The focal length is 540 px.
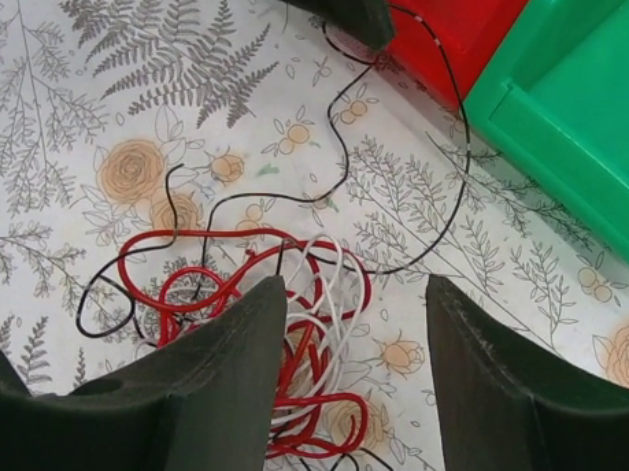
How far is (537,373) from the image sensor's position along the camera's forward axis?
7.9cm

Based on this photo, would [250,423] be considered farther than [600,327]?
No

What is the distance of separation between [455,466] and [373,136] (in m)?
0.21

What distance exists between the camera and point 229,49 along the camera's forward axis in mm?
327

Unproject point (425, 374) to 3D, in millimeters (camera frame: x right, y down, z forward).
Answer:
(54, 67, 257)

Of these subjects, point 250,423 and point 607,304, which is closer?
point 250,423

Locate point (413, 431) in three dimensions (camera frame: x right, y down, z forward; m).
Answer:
(0.046, 0.092, 0.251)

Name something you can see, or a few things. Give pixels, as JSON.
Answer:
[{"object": "black wire", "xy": [467, 133]}]

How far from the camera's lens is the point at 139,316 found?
0.959ft

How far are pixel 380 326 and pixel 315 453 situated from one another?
67 mm

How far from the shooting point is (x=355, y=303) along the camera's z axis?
10.71 inches

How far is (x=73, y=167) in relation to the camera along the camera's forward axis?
1.064ft

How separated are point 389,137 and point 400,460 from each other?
164mm

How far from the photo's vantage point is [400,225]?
0.28 meters

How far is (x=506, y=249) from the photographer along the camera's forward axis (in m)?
0.27

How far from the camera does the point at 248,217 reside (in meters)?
0.30

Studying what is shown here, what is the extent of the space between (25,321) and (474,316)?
274 millimetres

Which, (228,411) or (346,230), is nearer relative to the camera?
(228,411)
